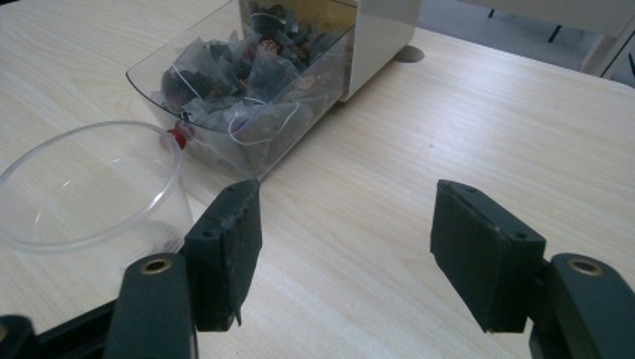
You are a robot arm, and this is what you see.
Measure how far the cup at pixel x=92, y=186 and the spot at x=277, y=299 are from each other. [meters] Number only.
0.117
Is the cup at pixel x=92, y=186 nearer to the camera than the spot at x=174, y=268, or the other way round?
spot at x=174, y=268
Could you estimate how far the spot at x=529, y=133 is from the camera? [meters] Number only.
0.302
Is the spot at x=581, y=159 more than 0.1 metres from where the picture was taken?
Yes.
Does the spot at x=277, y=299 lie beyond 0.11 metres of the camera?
Yes.
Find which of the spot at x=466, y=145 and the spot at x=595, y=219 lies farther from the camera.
spot at x=466, y=145
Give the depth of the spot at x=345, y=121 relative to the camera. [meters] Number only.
0.305
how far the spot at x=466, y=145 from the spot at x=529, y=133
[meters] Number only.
0.068
